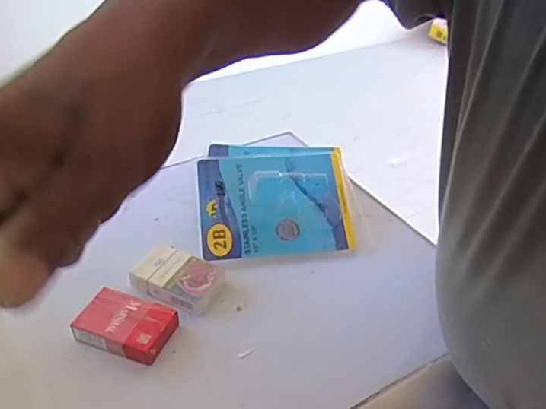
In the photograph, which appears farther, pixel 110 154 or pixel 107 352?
pixel 107 352

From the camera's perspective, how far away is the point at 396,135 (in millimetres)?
2403

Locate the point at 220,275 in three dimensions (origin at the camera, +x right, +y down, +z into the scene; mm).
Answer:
(-58, 78, 561)

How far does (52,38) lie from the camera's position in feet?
4.272

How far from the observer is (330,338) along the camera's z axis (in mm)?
520

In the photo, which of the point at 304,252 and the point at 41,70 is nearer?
the point at 41,70

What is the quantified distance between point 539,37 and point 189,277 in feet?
1.350

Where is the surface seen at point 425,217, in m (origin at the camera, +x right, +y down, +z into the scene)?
(0.602, 0.050, 2.024)

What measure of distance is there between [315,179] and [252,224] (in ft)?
0.331

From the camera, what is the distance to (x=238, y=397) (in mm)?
464

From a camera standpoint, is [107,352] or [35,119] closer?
[35,119]

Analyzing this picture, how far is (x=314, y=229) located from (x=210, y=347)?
0.195 meters

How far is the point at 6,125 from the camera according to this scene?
19.0cm

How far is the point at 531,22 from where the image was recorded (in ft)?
0.762

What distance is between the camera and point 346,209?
0.633 metres

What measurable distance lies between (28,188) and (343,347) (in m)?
0.387

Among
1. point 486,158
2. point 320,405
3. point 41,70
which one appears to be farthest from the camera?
point 320,405

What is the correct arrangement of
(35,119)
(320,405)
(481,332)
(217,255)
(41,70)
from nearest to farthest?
(35,119) < (41,70) < (481,332) < (320,405) < (217,255)

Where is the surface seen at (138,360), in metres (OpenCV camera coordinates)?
(-0.127, 0.148, 0.485)

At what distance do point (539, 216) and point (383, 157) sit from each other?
6.988 ft

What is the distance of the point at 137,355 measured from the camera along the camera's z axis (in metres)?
0.482

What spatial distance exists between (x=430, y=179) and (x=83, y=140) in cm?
209.7

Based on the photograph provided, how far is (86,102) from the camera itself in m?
0.189
